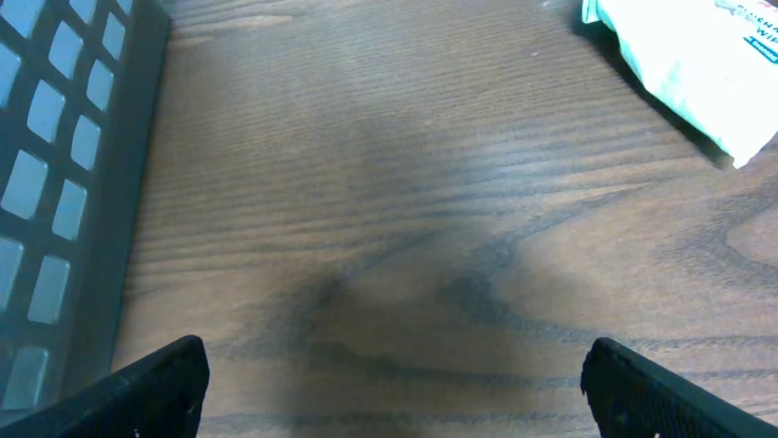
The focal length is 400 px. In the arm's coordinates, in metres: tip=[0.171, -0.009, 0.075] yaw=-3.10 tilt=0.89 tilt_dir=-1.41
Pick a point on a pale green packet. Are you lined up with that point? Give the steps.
Pale green packet: at (698, 43)
Spot straight below the gripper: (416, 376)
Gap right in the picture ≈ 0.136 m
Gap up in the picture ≈ 0.140 m
Picture right, in the arm's axes = (cos(yaw), sin(yaw)) = (cos(-3.10), sin(-3.10)) = (-0.999, -0.042)
Picture up, in the arm's axes = (-sin(yaw), cos(yaw)) = (0.042, -0.999)
Move = gap right * picture right + gap up * picture up = 0.136 * (-0.999, -0.042) + 0.140 * (0.042, -0.999) = (-0.130, -0.146) m
New position = tip + move = (0.171, -0.009) + (-0.130, -0.146) = (0.041, -0.155) m
Length of the move = sqrt((-0.130)^2 + (-0.146)^2) = 0.195 m
Lined up (within 0.02 m)? 0.195 >= 0.02, so no
